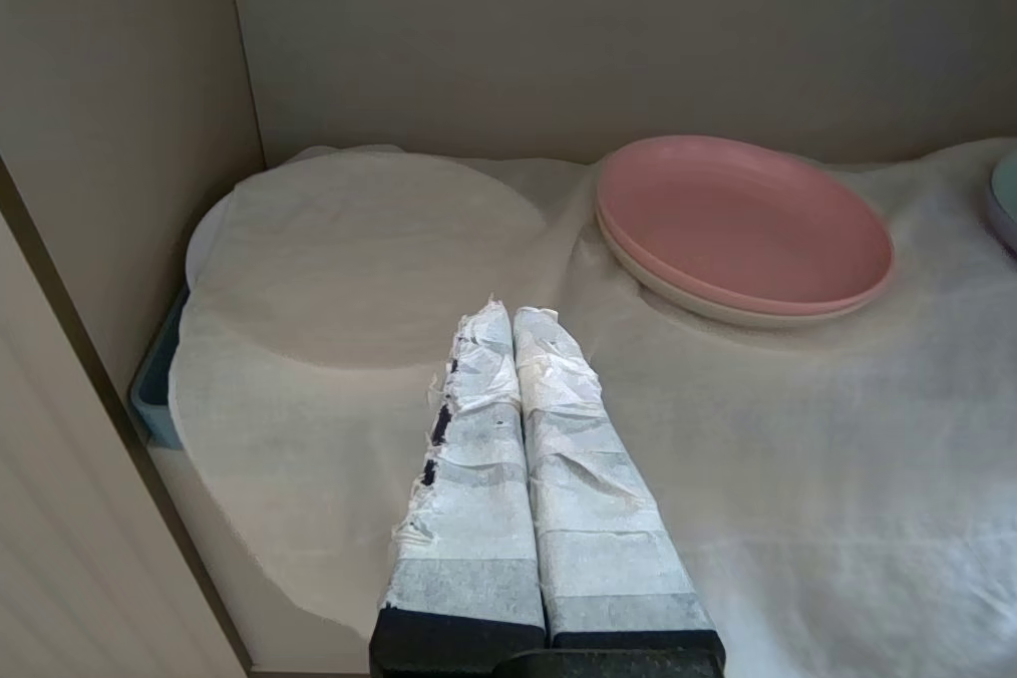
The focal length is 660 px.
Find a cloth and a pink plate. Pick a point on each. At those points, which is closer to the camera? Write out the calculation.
Cloth: pixel (863, 449), depth ≈ 37.8 cm
Pink plate: pixel (738, 224), depth ≈ 48.4 cm
Compare the depths: 37.8 < 48.4
Answer: cloth
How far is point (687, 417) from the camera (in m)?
0.378
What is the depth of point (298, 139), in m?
0.645
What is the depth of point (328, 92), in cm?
60.8
